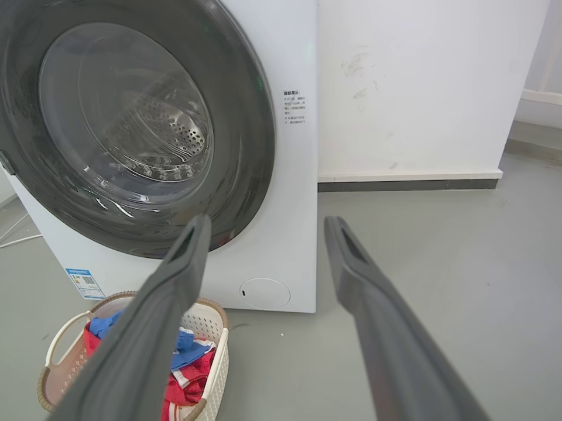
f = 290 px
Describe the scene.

A white front-loading washing machine stands on a grey floor next to a white wall section. A basket holding red and blue clothes sits on the floor in front of it. Two grey gripper fingers reach in from the bottom of the view.

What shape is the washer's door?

The washer's door is round.

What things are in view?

Washing machine, laundry basket, clothes, wall, floor, gripper fingers

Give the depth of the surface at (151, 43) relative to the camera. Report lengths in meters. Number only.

0.384

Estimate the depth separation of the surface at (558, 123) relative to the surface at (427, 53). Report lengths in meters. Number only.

0.468

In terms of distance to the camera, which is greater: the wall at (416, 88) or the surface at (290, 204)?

wall at (416, 88)

